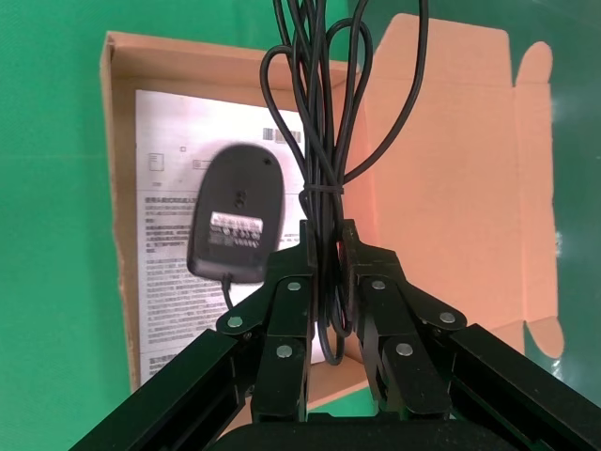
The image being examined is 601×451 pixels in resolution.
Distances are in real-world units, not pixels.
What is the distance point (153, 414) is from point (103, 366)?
23.2 centimetres

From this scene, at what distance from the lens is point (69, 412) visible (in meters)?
0.261

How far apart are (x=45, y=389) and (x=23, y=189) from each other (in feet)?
0.413

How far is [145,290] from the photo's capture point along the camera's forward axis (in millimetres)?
279

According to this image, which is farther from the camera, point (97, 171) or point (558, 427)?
point (97, 171)

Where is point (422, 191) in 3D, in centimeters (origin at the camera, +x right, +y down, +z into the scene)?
(10.6, -3.0, 35.8)

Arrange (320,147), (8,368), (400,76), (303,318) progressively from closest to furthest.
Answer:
(303,318) → (320,147) → (8,368) → (400,76)

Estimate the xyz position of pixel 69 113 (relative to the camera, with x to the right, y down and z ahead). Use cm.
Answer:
(-15.0, -7.3, 26.6)

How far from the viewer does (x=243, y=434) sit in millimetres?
65

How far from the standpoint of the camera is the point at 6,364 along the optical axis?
0.245 metres

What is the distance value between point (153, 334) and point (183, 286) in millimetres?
38

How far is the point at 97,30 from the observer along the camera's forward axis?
0.902 feet

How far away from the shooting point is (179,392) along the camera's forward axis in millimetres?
79

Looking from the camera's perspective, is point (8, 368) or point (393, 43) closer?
point (8, 368)

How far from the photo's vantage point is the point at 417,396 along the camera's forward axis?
0.076 metres

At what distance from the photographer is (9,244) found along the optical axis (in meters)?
0.248

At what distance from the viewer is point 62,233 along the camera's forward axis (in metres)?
0.262

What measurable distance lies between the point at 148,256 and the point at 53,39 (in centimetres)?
15.1

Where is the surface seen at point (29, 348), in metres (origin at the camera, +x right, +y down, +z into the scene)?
(-0.168, 0.076, 0.251)

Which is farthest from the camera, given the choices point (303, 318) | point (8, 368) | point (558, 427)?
point (8, 368)

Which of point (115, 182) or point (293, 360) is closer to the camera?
point (293, 360)

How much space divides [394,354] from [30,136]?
10.44 inches

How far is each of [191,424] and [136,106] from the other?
0.806 ft
